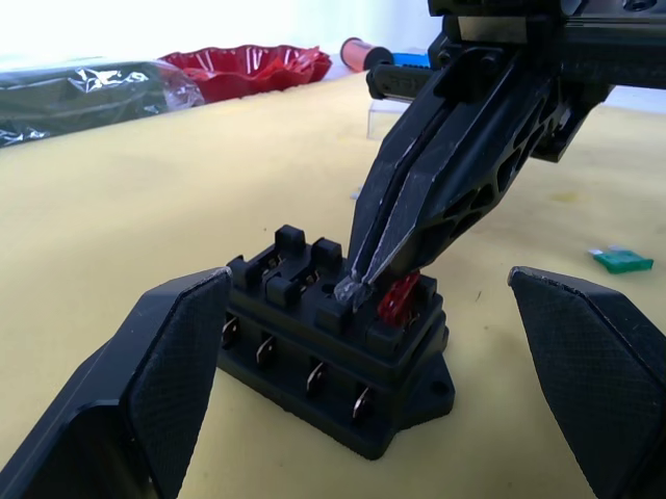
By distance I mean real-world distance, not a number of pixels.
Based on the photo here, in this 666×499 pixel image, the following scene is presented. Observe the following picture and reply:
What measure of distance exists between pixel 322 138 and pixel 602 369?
29.8cm

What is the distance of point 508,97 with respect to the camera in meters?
0.108

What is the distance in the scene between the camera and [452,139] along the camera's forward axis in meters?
0.103

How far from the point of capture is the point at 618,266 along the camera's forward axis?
0.567 ft

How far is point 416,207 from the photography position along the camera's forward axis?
102 millimetres

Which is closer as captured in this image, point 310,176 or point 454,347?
point 454,347

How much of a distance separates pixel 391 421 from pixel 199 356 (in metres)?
0.057

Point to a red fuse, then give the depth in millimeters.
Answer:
(396, 299), 108 millimeters

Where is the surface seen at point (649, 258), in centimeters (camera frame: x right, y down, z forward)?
(14.4, 0.7, 18.3)

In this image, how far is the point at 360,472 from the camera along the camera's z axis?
0.104m

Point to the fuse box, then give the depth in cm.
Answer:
(333, 370), 11.3 cm

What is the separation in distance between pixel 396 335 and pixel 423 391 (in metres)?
0.026

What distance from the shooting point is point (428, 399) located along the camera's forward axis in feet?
0.376

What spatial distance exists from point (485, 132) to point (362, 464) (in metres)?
0.092

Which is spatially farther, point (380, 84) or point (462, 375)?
point (380, 84)

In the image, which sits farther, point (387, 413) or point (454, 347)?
point (454, 347)

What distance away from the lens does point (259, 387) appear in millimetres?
125

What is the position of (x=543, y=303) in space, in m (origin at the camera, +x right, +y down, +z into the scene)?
(0.046, 0.013, 0.088)

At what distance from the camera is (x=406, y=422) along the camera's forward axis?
11.3 centimetres
